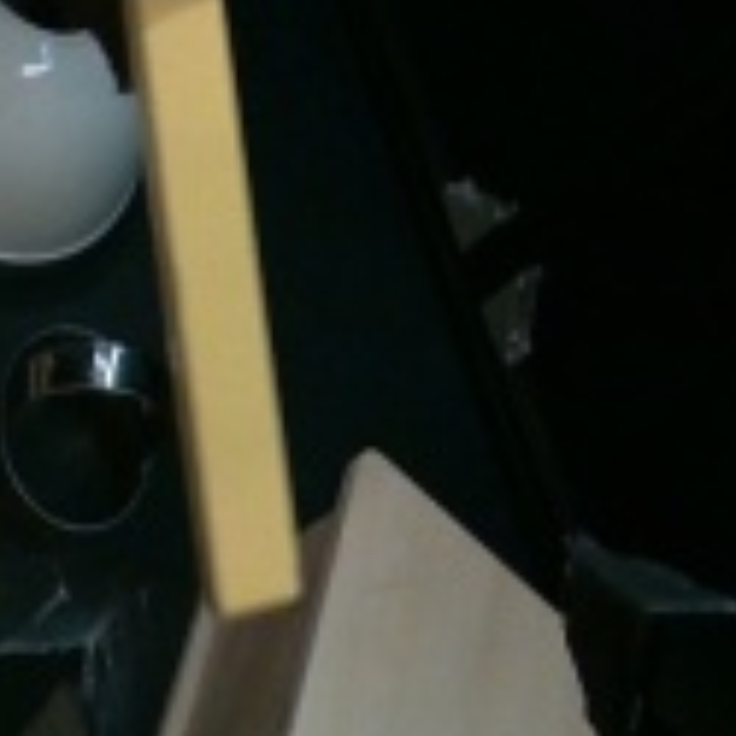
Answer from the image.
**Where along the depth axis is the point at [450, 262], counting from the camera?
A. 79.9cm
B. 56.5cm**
B.

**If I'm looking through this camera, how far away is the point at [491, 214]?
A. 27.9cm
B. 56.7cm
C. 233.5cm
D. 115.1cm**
B.

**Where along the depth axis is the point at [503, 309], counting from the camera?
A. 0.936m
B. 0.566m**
B.

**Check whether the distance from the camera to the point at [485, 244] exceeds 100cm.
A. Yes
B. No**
B.

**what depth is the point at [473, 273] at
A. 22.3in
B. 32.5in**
A.

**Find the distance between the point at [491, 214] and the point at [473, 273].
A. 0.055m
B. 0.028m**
B.

